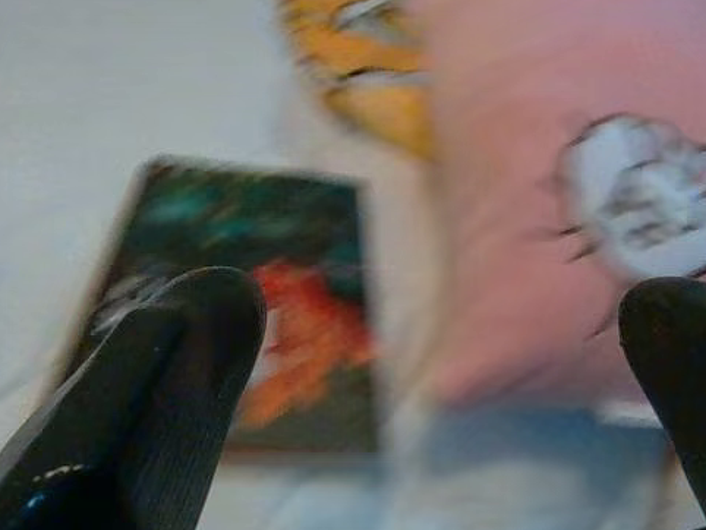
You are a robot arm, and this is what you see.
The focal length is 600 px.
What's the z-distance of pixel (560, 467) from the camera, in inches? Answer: 11.3 in
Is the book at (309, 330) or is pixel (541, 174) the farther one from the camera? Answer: the book at (309, 330)
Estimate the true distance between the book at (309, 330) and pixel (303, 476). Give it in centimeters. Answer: 7.1 cm
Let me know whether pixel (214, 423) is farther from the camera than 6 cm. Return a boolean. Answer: true
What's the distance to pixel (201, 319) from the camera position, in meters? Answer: 0.080 m
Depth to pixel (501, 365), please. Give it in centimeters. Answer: 23.7 cm
